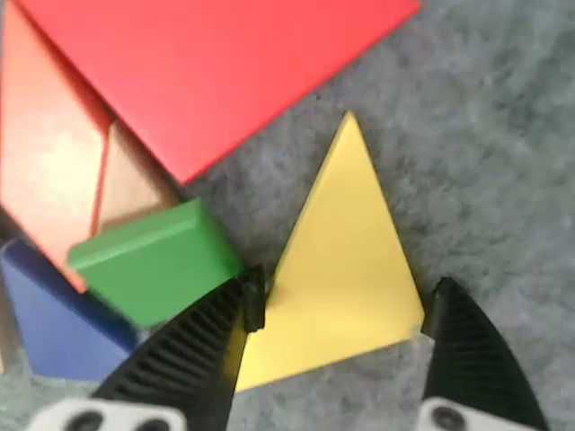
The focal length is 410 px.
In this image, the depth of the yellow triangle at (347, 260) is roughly 11.7 centimeters.
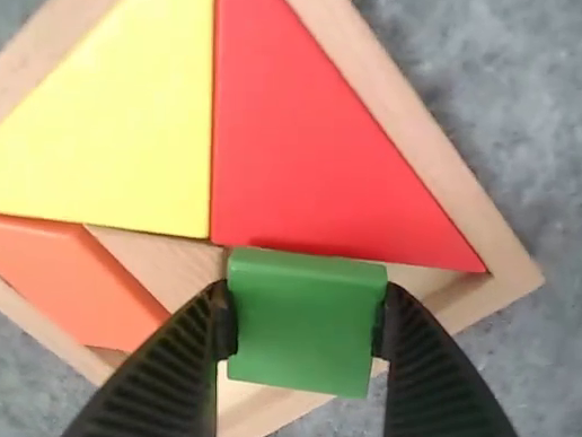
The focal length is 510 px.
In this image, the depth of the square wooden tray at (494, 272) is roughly 13.3 centimeters.
